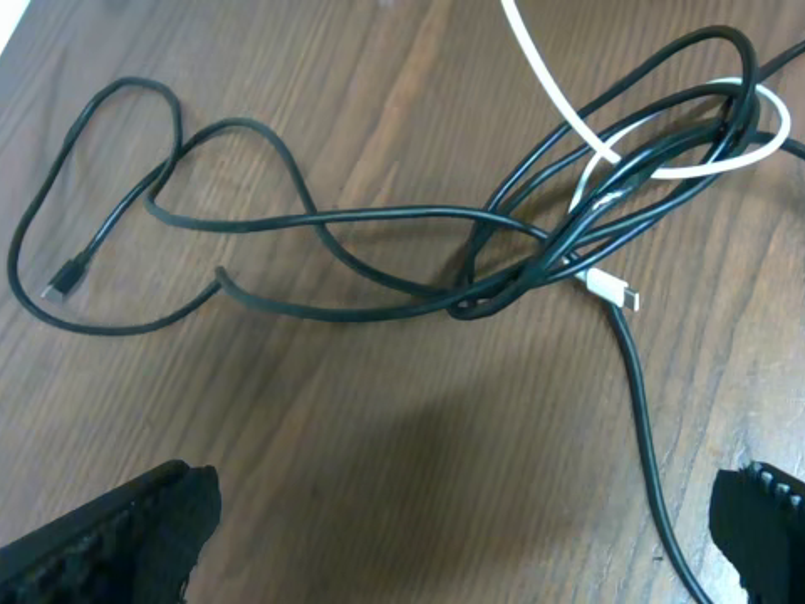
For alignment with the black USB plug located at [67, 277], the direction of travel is left.
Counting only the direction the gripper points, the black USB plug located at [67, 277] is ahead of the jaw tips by 217 mm.
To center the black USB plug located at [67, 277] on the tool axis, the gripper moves 233 mm left and 53 mm down.
